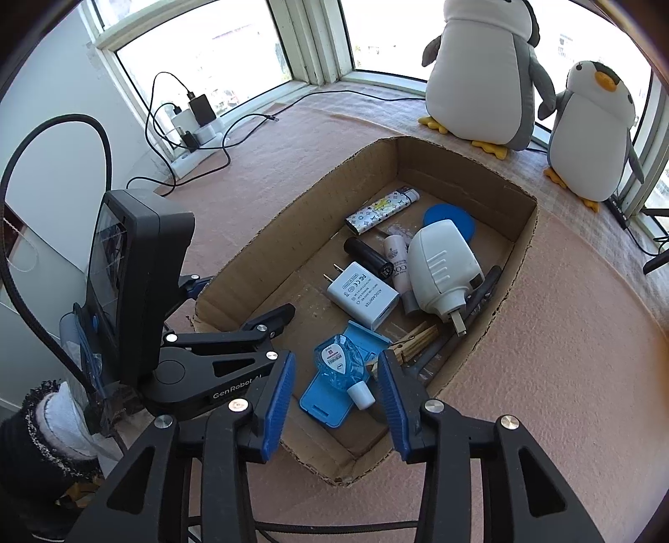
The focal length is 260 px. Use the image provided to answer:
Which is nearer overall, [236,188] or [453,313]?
[453,313]

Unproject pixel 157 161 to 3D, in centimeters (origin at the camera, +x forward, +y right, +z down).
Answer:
(36.9, -34.8, -25.2)

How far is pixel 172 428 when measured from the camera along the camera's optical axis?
0.060 meters

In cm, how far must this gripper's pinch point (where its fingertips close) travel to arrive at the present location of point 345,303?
7.0

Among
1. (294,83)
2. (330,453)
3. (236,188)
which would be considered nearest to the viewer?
(330,453)

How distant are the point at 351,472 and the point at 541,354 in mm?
180

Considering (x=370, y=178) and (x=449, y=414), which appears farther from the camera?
(x=370, y=178)

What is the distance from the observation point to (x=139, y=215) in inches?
2.83

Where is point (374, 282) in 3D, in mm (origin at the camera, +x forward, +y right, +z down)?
(195, 29, -5)

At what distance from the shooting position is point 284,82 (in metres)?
0.497

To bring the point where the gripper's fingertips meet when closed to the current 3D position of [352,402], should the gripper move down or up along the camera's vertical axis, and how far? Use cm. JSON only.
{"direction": "down", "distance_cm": 4.3}

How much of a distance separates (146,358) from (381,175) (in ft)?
0.860

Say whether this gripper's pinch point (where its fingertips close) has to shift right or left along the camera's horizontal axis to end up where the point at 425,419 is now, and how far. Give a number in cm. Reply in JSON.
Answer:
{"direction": "right", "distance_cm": 2.8}

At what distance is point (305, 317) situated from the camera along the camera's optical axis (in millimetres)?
216

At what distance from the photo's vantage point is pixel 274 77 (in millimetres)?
471

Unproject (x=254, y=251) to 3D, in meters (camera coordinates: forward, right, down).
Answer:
(0.199, -0.065, -0.031)

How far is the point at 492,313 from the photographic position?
5.43 inches

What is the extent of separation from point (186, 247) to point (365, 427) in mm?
161

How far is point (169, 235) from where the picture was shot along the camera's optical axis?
0.082m

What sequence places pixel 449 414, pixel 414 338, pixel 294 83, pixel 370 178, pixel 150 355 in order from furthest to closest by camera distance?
pixel 294 83
pixel 370 178
pixel 414 338
pixel 150 355
pixel 449 414

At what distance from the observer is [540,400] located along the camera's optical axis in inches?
5.80

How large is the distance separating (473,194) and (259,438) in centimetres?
25.8

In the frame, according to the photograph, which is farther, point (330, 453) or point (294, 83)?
point (294, 83)

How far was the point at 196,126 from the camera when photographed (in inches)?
15.11

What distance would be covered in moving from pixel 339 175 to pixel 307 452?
0.218 metres

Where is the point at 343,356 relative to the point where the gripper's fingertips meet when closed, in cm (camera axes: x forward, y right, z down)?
(4.1, 0.4, 0.9)

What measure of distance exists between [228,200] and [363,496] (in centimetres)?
37.6
